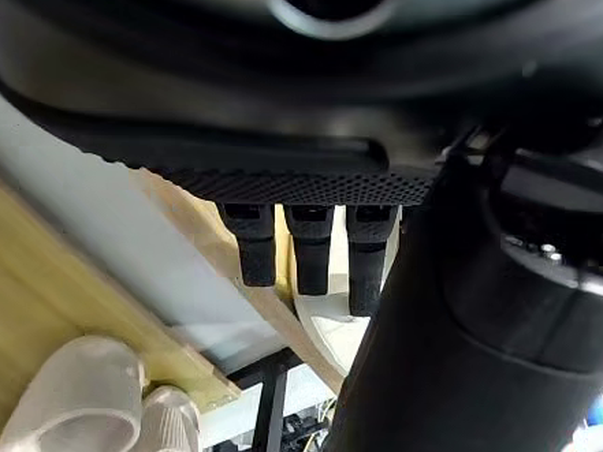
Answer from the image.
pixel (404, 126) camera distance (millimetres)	55
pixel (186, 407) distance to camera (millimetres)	499
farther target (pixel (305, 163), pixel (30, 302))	pixel (30, 302)
